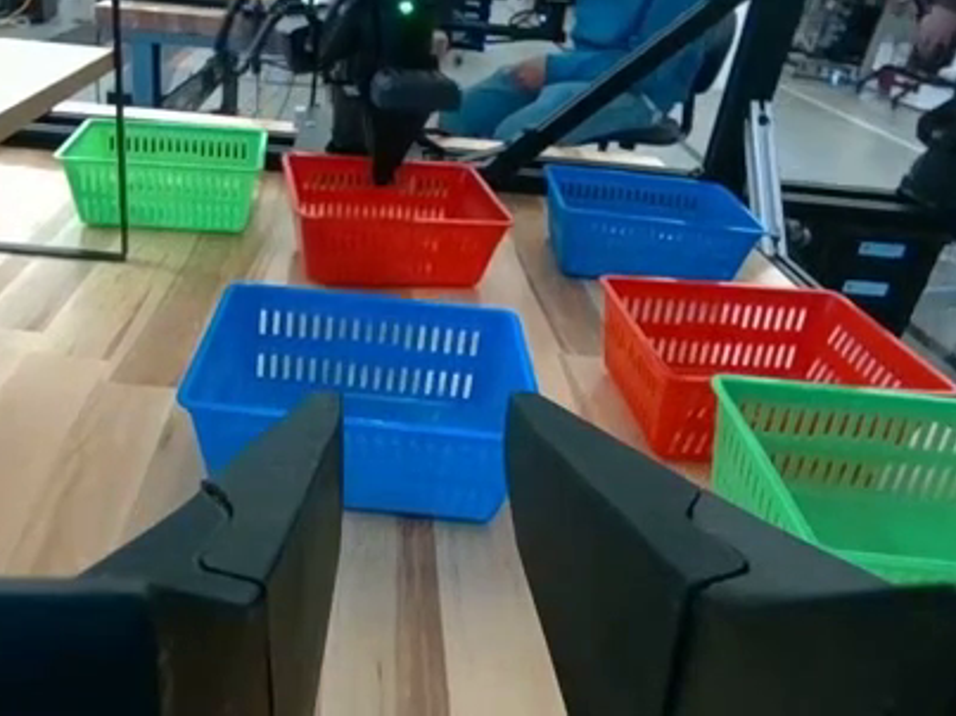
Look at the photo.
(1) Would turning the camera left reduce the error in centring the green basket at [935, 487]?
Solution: no
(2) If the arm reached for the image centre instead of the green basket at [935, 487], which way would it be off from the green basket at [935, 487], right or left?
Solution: left
